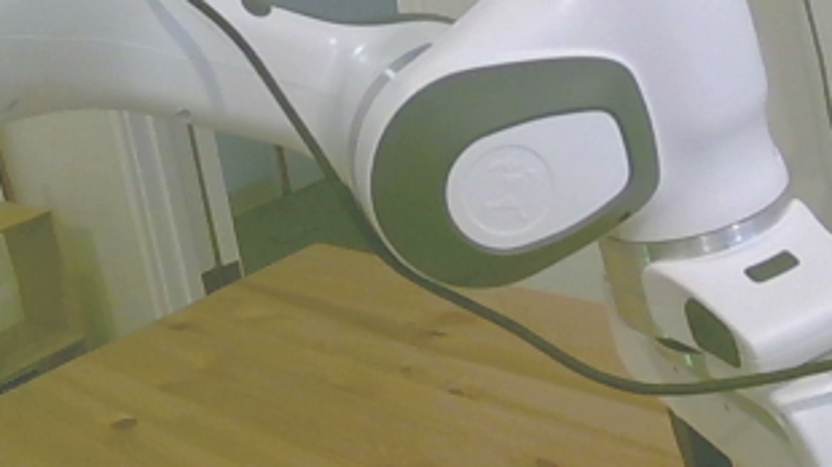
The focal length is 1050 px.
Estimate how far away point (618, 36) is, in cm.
39.7
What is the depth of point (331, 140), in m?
0.48
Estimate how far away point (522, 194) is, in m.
0.38
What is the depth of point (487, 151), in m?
0.38
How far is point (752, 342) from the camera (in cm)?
38.5
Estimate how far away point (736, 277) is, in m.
0.41
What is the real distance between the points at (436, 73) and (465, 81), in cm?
1.3
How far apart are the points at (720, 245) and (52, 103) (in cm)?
27.1
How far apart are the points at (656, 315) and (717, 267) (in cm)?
3.5
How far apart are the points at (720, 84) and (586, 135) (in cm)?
6.3
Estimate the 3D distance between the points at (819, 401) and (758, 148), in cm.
10.1
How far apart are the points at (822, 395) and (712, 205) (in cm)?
8.2
